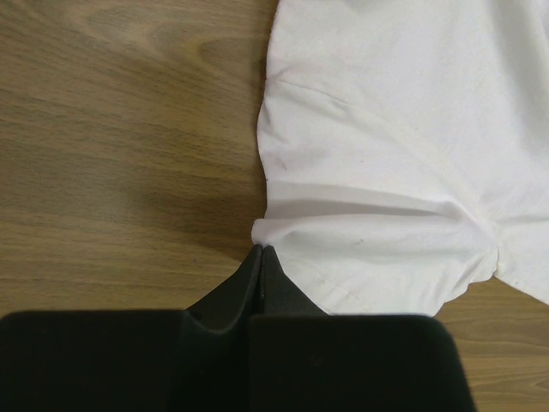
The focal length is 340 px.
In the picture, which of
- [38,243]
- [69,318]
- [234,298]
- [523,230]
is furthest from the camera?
[523,230]

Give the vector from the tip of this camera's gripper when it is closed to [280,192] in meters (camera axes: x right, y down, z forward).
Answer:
(0.009, -0.028, 0.035)

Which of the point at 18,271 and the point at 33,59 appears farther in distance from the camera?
the point at 18,271

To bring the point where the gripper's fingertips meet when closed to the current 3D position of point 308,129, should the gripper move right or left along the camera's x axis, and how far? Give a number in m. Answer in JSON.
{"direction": "right", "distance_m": 0.023}

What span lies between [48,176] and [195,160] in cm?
6.6

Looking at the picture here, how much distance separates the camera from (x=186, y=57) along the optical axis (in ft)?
0.494

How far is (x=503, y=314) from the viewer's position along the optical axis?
11.01 inches

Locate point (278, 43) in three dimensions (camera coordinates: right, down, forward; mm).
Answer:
(1, -78, 156)

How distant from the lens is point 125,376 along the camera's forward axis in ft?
0.100

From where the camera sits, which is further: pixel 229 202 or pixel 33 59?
pixel 229 202

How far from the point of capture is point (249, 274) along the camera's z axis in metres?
0.107

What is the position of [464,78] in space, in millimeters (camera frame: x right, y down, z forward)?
(107, -75, 190)

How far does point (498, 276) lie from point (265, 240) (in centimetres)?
19.3

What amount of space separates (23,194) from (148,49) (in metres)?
0.087

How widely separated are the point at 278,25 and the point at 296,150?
5.9cm

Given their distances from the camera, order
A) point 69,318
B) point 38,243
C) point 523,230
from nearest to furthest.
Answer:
1. point 69,318
2. point 38,243
3. point 523,230

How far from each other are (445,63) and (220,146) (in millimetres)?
131

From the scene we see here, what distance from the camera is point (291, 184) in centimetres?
18.4

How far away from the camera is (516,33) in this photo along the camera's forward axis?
7.27 inches

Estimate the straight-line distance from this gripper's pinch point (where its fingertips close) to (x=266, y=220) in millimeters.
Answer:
42

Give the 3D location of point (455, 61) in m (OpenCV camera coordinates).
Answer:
(0.099, -0.082, 0.184)

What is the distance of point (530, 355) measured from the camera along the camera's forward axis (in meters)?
0.313

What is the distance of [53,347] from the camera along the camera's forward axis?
32 mm

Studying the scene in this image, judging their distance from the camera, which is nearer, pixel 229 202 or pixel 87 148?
pixel 87 148

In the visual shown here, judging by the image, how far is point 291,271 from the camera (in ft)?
0.669

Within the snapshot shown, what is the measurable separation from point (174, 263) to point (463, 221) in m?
0.184

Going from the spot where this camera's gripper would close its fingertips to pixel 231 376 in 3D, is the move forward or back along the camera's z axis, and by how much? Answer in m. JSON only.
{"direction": "back", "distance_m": 0.093}
